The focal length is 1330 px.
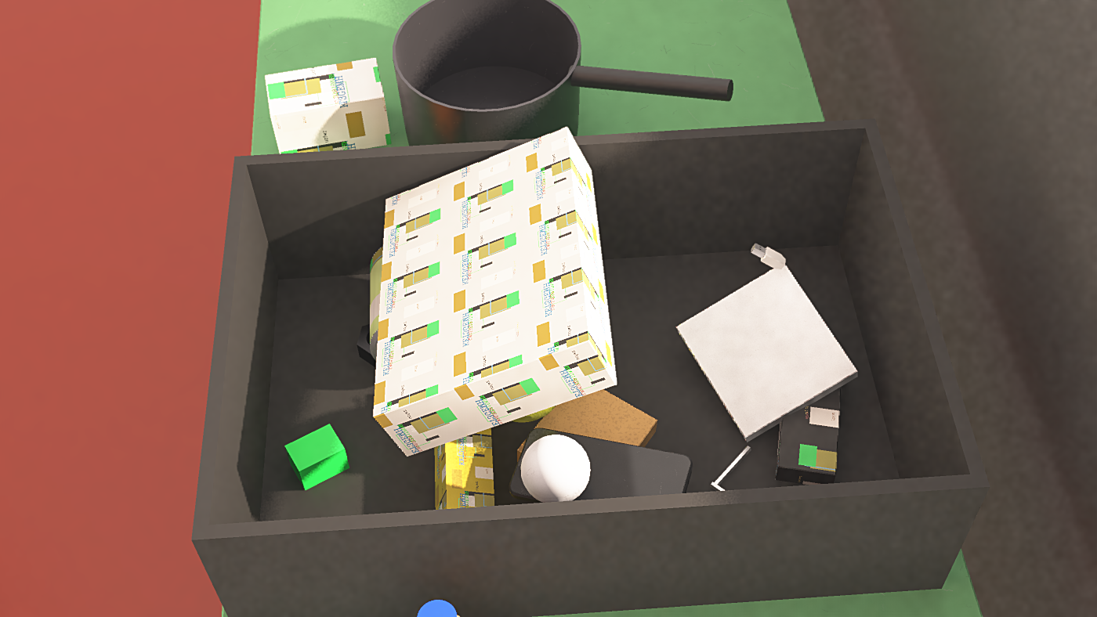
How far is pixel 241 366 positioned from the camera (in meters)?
1.152

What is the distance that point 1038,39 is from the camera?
3.915ft

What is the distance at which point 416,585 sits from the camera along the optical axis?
3.510 feet

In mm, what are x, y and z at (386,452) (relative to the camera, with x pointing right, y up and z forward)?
(-149, -133, 1230)

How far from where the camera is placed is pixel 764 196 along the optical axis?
131.0 centimetres

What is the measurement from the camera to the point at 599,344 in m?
1.040

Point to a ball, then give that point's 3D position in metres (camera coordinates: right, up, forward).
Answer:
(555, 469), at (0.005, -0.128, 1.059)

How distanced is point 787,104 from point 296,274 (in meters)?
0.585

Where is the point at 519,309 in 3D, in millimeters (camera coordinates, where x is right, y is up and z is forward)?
(-23, -1, 1069)

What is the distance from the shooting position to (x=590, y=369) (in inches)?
40.67

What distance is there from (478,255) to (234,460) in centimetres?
26.6

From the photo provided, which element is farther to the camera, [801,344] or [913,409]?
[801,344]

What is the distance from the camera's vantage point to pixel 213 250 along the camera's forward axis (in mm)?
2411

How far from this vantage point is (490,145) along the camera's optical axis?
1239 millimetres

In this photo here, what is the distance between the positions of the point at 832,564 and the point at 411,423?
0.362 m

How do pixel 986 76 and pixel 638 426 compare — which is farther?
pixel 986 76

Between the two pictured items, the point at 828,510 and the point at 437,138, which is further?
the point at 437,138

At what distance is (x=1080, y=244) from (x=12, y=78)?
2.239 metres
